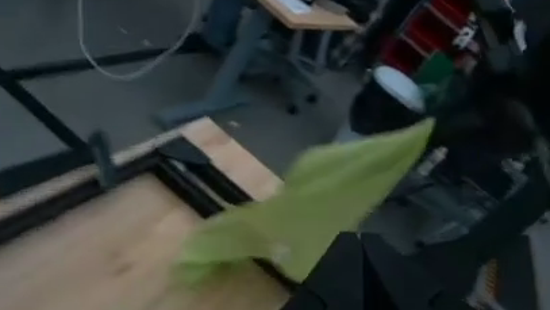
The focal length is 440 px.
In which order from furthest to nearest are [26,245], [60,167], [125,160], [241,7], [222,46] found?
[222,46] > [241,7] > [125,160] > [60,167] > [26,245]

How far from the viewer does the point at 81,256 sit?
44.1 centimetres

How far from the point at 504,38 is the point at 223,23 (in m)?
2.562

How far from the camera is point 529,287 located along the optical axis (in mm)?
2871

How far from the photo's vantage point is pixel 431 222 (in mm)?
2850

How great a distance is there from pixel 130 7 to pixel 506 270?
3.026m

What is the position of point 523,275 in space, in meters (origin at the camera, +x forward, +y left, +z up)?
(2.958, -1.804, -0.872)

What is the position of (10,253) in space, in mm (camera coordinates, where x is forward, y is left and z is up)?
(407, 234, -88)

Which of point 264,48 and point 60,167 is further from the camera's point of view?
point 264,48

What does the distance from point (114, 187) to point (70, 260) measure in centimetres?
11.5

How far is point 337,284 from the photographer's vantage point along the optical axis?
72 millimetres

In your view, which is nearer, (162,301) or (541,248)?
(162,301)

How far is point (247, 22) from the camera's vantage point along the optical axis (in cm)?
224.3

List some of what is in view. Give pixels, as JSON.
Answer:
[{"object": "lime towel", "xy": [306, 203]}]

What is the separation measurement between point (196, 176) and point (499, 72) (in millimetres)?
425

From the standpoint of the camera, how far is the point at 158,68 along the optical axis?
247.3 cm

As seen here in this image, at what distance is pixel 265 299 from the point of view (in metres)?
0.521

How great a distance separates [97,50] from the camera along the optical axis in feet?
7.561
